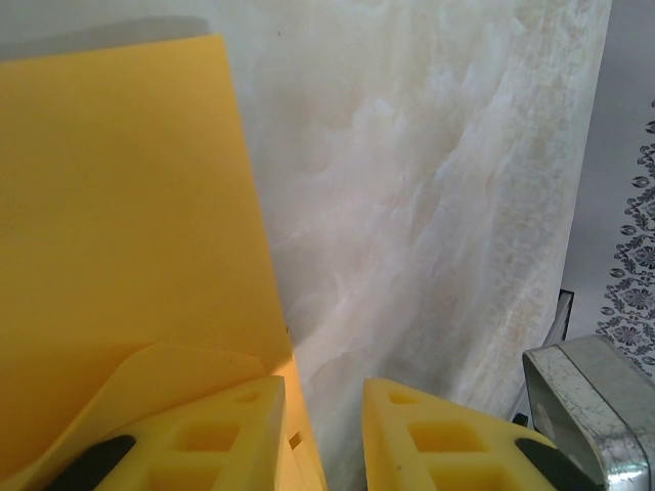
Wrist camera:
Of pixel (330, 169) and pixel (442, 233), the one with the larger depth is pixel (442, 233).
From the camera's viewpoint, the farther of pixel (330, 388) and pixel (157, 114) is pixel (330, 388).
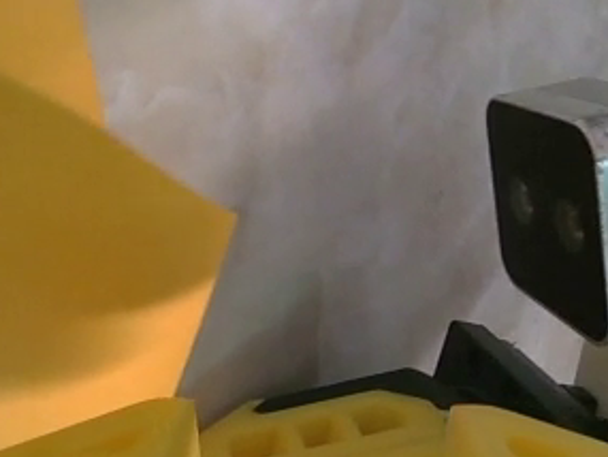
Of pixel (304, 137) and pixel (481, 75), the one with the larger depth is pixel (481, 75).
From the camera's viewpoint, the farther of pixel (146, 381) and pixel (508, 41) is pixel (508, 41).
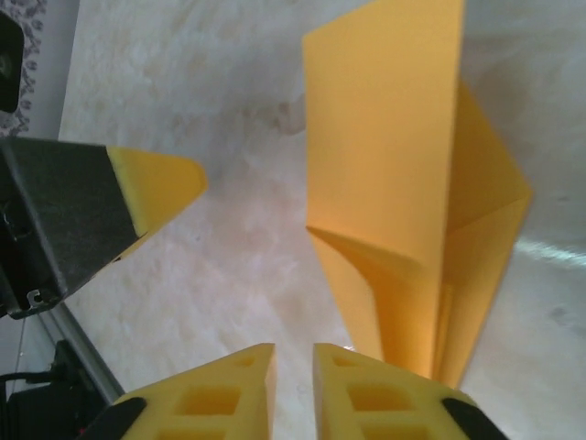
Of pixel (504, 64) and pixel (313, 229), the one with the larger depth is pixel (313, 229).
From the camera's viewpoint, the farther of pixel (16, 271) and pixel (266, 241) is pixel (266, 241).
